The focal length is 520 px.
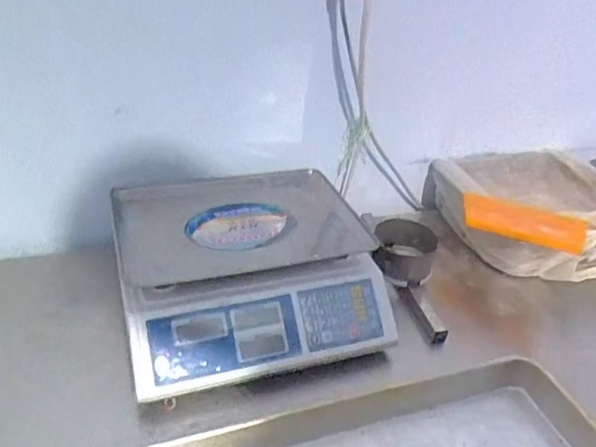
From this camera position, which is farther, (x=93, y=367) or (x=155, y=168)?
(x=155, y=168)

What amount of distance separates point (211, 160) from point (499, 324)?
503 millimetres

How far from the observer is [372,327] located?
0.684m

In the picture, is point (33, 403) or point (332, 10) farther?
point (332, 10)

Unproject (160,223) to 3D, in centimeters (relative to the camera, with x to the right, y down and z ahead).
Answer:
(-19.5, 0.1, 74.2)

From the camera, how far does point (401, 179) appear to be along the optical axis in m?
1.009

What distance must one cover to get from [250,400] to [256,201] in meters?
0.313

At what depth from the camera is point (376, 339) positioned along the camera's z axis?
0.682m

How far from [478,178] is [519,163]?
10.6cm

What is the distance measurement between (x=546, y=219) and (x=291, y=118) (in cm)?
45.5

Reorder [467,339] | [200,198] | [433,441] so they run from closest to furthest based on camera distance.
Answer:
[433,441] → [467,339] → [200,198]

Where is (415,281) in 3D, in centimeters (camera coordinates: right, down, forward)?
(18.1, 8.9, 80.4)

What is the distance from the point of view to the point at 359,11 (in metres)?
0.754

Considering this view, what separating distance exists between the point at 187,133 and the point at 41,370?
0.383 metres

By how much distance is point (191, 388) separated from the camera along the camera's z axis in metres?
0.604

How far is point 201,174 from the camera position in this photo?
815 millimetres

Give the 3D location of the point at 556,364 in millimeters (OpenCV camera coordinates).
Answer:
(360, 197, 729)

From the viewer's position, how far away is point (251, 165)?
845 mm

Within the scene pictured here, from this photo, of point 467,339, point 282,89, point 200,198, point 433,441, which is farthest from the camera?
point 282,89

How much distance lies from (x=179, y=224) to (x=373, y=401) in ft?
1.170

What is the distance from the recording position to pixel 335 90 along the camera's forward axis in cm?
88.6

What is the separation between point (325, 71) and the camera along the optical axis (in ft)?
2.843

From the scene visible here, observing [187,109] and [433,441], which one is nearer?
[433,441]
